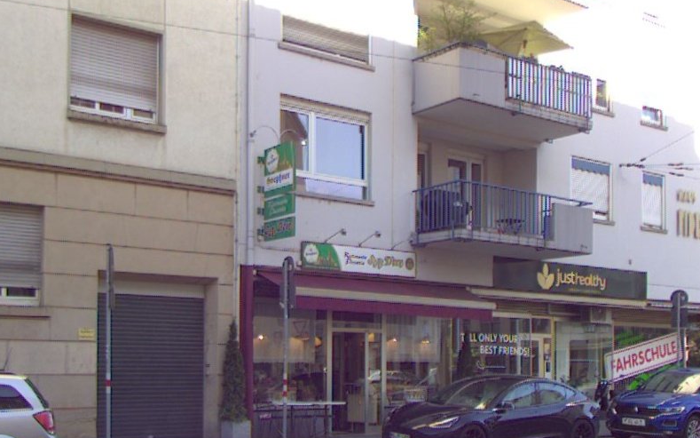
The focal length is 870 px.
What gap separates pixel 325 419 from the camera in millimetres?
18006

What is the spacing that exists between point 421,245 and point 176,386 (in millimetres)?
6584

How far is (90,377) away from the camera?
14577mm

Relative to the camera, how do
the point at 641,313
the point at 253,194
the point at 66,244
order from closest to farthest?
the point at 66,244 < the point at 253,194 < the point at 641,313

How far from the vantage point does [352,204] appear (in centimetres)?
1860

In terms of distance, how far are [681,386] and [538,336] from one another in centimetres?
684

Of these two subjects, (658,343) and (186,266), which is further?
(658,343)

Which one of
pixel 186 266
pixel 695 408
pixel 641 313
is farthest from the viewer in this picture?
pixel 641 313

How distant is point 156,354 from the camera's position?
15743mm

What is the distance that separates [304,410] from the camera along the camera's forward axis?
17.5m

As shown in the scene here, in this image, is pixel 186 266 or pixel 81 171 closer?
pixel 81 171

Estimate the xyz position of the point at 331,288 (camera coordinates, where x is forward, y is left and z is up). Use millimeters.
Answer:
(16828, 372, -1287)

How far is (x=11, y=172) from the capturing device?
14.1 meters

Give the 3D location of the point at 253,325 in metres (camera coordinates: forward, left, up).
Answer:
(17.39, 1.95, -2.04)

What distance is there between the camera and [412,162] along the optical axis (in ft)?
65.0

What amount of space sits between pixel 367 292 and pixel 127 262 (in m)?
4.87

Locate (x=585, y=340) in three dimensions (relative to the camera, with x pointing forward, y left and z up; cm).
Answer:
(2580, -678, -342)

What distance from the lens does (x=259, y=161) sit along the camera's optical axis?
1702cm

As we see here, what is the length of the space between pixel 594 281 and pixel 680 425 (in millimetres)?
5854

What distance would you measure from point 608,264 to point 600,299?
42.4 inches

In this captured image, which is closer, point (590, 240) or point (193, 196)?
point (193, 196)

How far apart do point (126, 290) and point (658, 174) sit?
16362mm

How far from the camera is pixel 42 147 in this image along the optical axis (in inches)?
566
